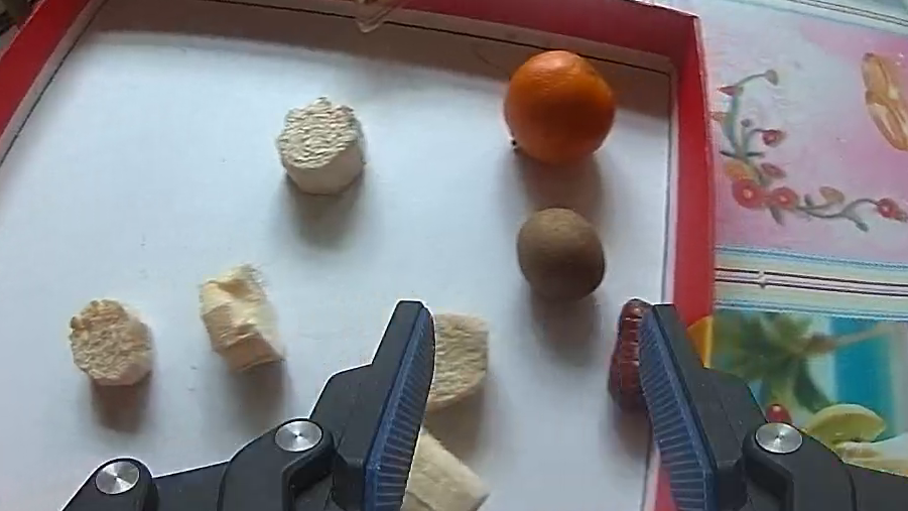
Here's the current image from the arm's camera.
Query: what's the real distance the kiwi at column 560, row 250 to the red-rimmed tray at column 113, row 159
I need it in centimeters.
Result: Just about 16.1 cm.
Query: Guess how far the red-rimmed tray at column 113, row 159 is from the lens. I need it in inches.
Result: Its depth is about 7.3 in.
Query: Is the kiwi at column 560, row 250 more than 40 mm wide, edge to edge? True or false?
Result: false
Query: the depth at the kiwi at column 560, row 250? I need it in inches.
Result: The kiwi at column 560, row 250 sits about 6.5 in away.
